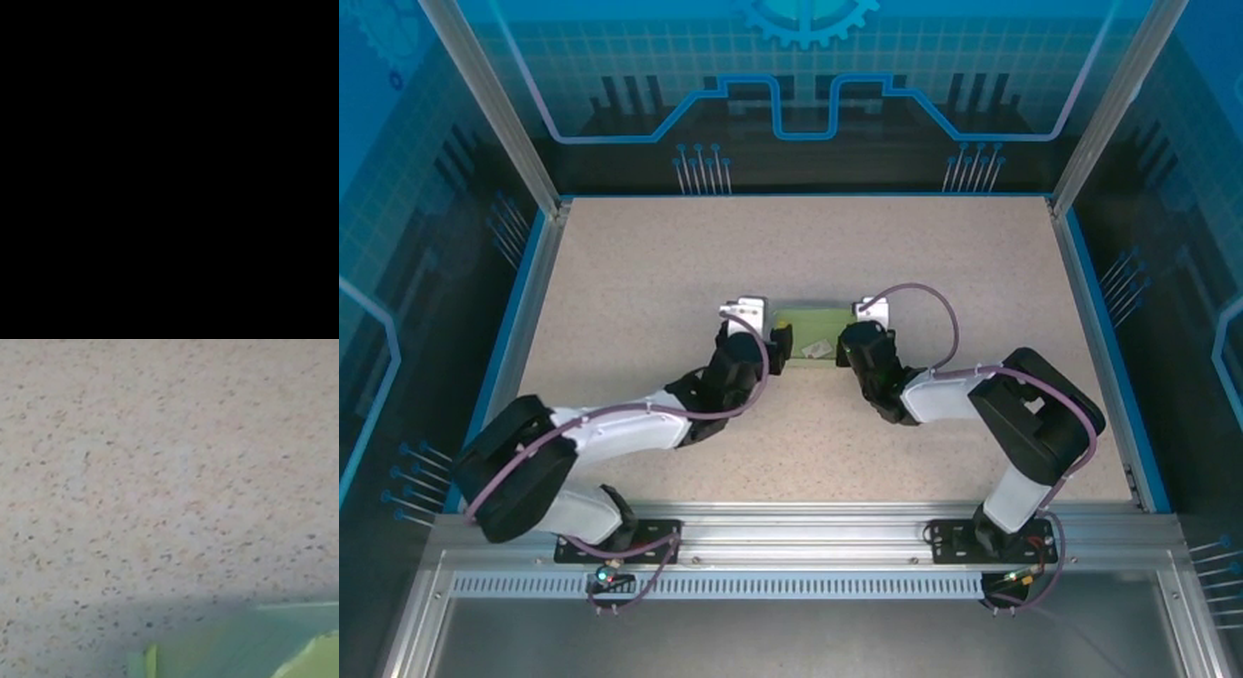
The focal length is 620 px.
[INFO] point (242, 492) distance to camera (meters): 0.363
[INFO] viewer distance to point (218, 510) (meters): 0.351
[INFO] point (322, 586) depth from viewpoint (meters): 0.317
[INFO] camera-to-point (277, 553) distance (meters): 0.331
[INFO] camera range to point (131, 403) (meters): 0.418
